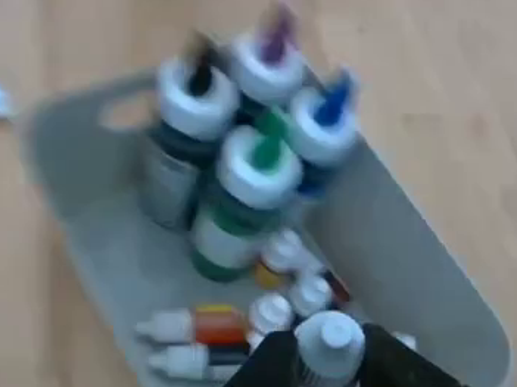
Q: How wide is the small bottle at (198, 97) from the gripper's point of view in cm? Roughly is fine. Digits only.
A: 3
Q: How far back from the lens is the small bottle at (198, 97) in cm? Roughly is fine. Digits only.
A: 18
